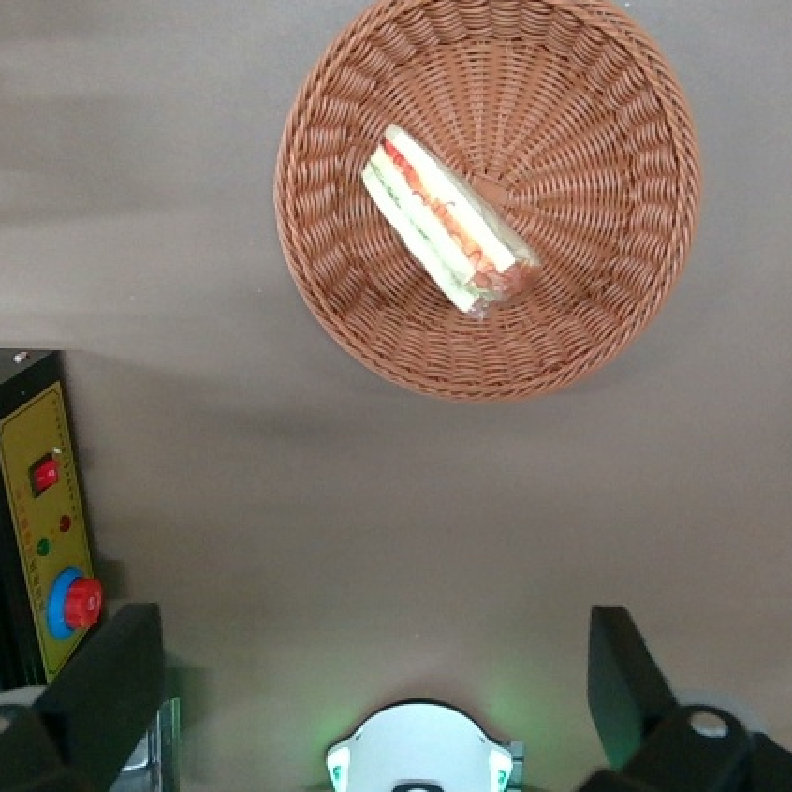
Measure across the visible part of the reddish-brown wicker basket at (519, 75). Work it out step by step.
True size ≈ 28.9 cm
Opposite edges: (276, 184), (699, 184)
Apparent size = 699 − 276 = 423 px
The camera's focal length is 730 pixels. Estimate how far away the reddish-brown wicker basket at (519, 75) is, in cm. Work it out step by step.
Depth = focal length × true size ÷ apparent size = 730 × 28.9 ÷ 423 = 49.9 cm
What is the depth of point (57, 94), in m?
0.531
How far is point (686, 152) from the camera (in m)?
0.484
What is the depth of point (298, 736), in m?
0.740
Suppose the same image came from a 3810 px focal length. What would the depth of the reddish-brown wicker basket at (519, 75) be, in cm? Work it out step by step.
Depth = focal length × true size ÷ apparent size = 3810 × 28.9 ÷ 423 = 260.3 cm
